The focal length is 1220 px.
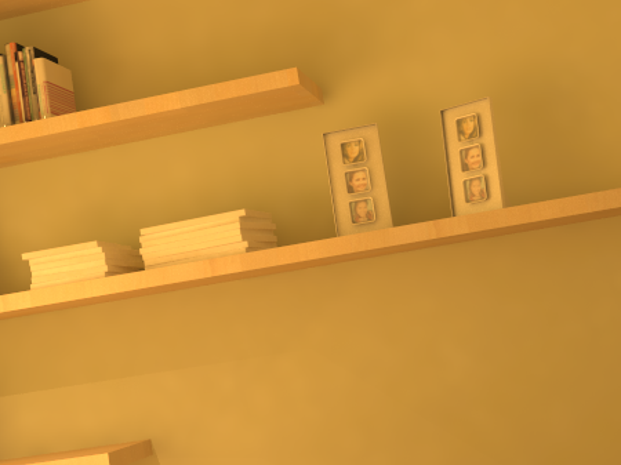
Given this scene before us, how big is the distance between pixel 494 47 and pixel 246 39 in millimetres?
632

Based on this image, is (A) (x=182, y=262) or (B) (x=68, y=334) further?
(B) (x=68, y=334)

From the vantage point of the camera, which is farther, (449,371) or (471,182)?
(449,371)

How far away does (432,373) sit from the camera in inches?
118

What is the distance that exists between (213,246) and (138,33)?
2.27ft

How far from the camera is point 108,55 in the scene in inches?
126

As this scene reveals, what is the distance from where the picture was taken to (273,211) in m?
3.09

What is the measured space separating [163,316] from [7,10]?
2.98 ft

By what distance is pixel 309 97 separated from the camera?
2955mm

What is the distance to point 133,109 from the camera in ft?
9.39

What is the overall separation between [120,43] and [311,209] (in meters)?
0.68

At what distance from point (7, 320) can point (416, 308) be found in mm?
1078

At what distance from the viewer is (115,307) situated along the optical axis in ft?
10.4

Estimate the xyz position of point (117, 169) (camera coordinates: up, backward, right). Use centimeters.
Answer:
(17, -318, -50)

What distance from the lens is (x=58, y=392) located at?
3.18 metres

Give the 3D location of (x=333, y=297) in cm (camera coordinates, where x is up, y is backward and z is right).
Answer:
(-16, -305, 6)

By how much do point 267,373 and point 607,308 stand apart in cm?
84

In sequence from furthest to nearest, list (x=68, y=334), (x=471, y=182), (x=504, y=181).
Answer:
(x=68, y=334) → (x=504, y=181) → (x=471, y=182)

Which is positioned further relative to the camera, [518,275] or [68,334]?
[68,334]

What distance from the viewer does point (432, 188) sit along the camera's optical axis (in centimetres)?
301

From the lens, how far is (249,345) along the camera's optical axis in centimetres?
308

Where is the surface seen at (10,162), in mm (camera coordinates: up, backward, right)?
(184, -3180, -786)

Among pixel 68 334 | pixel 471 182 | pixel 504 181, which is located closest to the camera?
pixel 471 182
